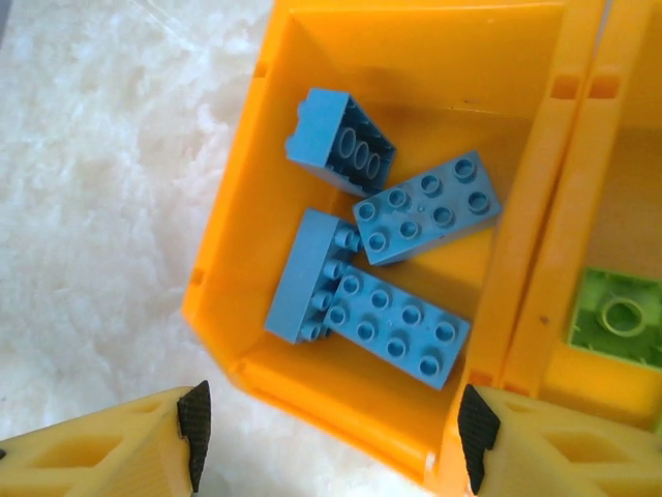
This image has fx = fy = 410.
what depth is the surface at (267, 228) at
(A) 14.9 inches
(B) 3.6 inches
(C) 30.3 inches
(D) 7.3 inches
D
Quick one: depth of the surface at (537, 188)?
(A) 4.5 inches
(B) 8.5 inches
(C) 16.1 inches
A
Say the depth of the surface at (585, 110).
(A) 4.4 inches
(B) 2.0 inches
A
